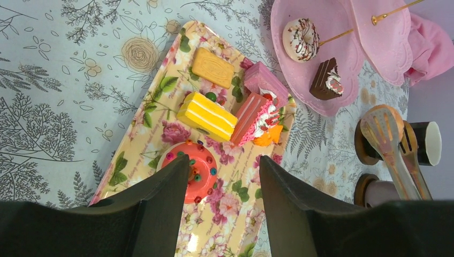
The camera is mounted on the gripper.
Q1. To set a cup at the far right of the pair in the image, next to which object should it go, the red round cake @ <202, 175> or the chocolate cake @ <326, 89>?
A1. The chocolate cake

Q2. Does the chocolate cake @ <326, 89> fail to be farther from the camera than the red round cake @ <202, 175>?
A2. No

Q3. With a dark bar growing down from the image's top, would the black mug @ <426, 129> stay uncovered longer than the chocolate cake @ <326, 89>?
A3. Yes

Q4. From which side of the photo should a sideways-moving cover start so that the chocolate cake @ <326, 89> stays visible longer than the black mug @ <426, 129>, right or left?
A4. Right

Q5. If someone accidentally deleted half the image and the black mug @ <426, 129> survived, which half went, right or left?
A5. Left

